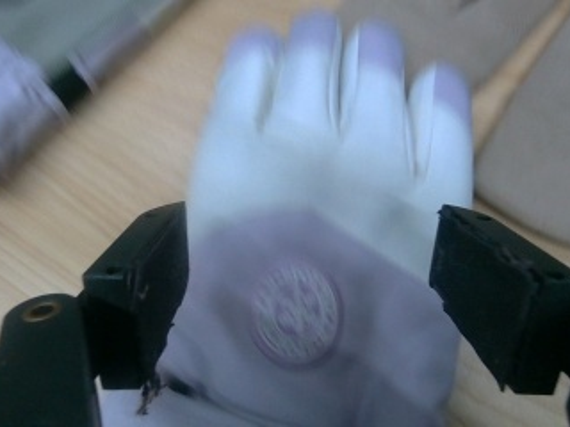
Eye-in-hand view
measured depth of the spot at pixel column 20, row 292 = 16 centimetres
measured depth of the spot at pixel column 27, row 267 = 16 centimetres
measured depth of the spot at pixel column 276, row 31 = 22 centimetres
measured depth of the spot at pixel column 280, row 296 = 11 centimetres
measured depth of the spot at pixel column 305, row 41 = 15 centimetres
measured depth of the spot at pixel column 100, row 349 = 7 centimetres
